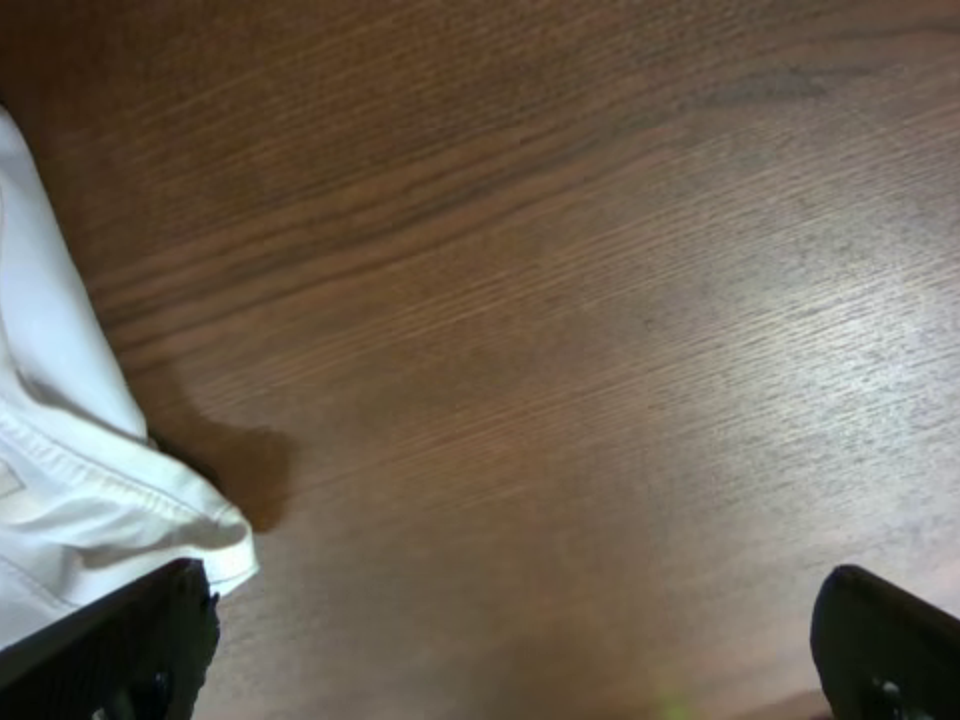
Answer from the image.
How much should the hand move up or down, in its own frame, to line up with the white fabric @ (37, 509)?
down 0.076 m
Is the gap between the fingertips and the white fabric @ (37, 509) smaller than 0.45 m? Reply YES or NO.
YES
